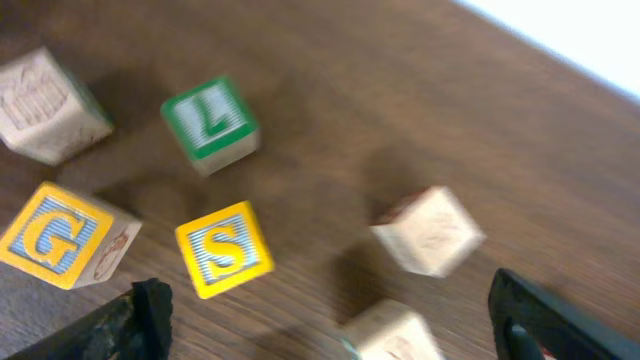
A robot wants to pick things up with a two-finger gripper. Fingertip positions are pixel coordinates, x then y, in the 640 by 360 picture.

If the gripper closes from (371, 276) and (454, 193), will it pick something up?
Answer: Yes

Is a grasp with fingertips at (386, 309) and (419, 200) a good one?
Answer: No

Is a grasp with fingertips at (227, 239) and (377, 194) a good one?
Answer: No

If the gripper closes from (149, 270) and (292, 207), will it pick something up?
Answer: Yes

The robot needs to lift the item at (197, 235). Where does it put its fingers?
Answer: [[173, 273], [281, 226]]

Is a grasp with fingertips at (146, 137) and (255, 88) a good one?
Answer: Yes

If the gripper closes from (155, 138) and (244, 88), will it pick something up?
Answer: Yes

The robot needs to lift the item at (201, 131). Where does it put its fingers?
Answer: [[166, 160], [263, 112]]

